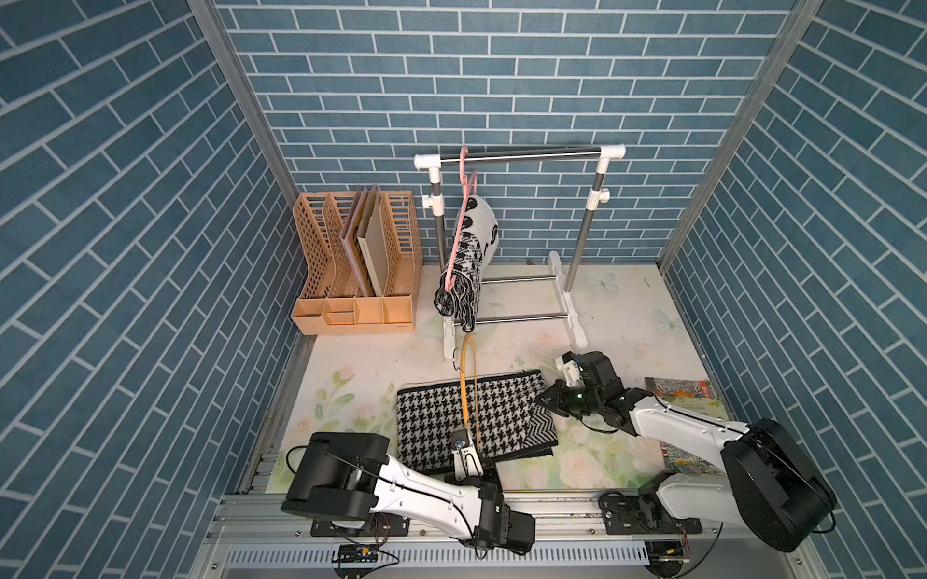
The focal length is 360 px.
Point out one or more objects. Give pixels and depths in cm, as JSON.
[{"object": "white and steel clothes rack", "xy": [435, 205], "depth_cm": 79.8}, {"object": "beige folder", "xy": [373, 246], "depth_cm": 89.2}, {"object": "purple folder", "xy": [357, 200], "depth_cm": 95.9}]
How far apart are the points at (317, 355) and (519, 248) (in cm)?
71.7
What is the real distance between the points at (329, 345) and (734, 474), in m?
0.958
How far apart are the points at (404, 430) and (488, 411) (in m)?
0.206
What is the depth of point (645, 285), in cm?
118.9
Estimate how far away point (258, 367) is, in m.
0.896
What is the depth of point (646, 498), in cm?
67.0
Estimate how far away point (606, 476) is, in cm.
80.9
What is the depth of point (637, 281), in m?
1.206
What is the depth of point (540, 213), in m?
1.111
